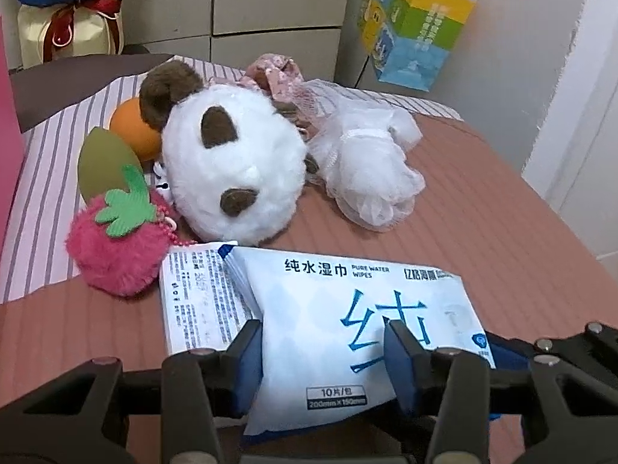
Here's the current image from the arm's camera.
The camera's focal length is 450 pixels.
width of the white panda plush?
A) 6.6 centimeters
B) 11.4 centimeters
C) 3.8 centimeters
D) 19.8 centimeters
A
How far is the smaller white tissue packet @ (322, 309) from me, looking through this camera?
A) 16.5 centimeters
B) 26.2 centimeters
C) 10.4 centimeters
D) 41.6 centimeters
A
Now determine: the brown bedspread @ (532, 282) or the white panda plush, which is farther from the camera?
A) the white panda plush
B) the brown bedspread
B
